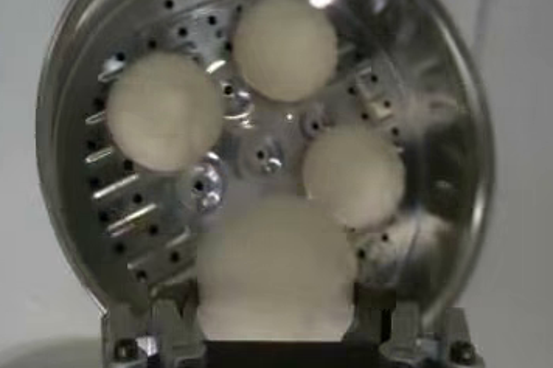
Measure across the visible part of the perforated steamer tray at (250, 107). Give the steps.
Real size ≈ 28.2 cm
Opposite edges: (39, 98), (488, 119)
Size in pixels = √((488 − 39)² + (119 − 98)²) = 449 px
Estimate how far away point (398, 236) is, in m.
0.39
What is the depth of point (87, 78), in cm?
33.0
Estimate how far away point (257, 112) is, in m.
0.37
